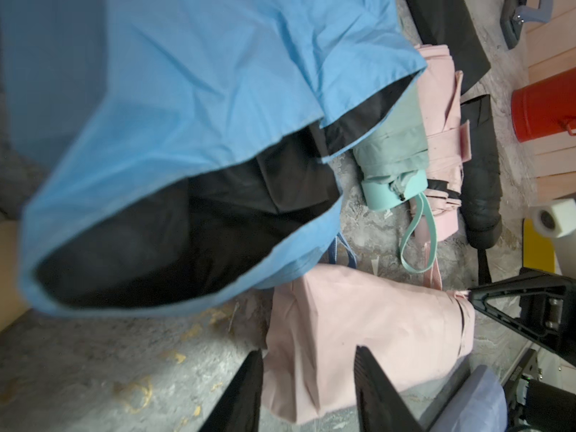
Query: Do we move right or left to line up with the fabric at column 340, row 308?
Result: Right, I think.
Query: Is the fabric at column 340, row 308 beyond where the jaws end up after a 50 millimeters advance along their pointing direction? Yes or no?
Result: no
